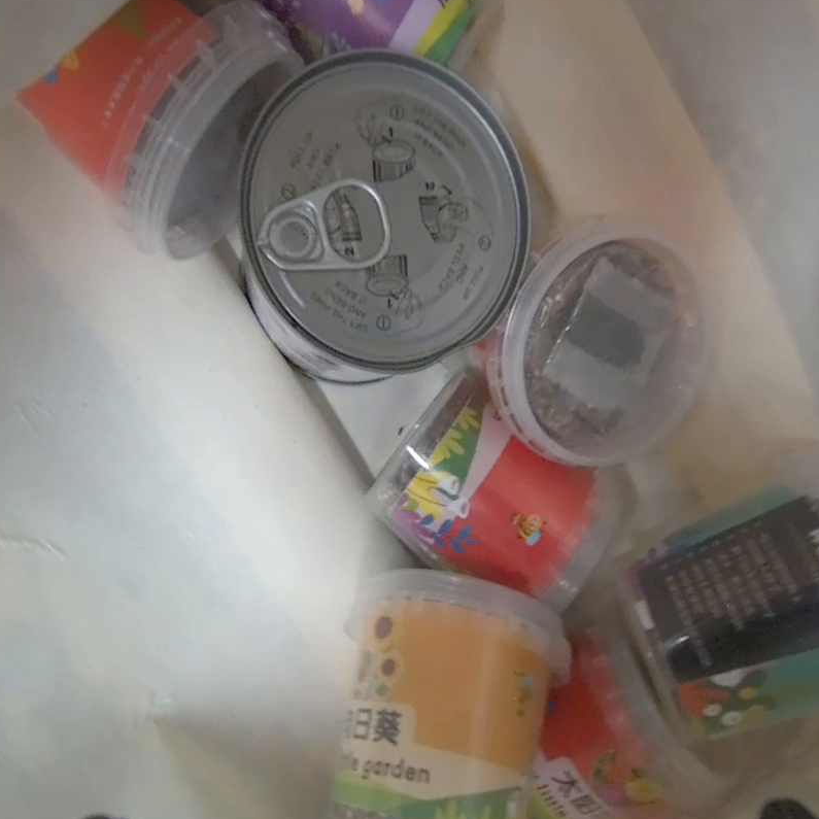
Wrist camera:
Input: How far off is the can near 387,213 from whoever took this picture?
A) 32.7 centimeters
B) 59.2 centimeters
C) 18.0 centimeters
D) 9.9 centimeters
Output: C
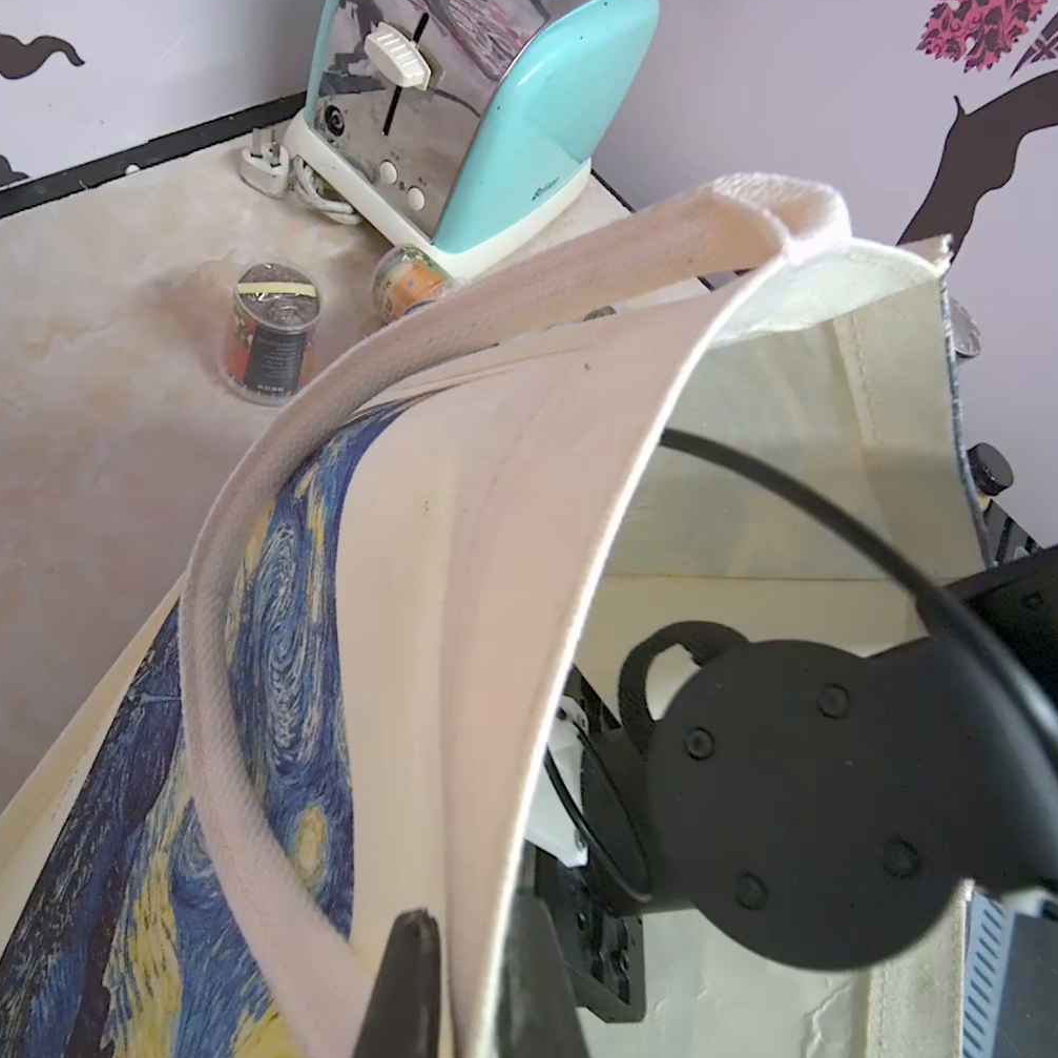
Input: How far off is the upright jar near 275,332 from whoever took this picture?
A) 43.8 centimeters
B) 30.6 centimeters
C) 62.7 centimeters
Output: A
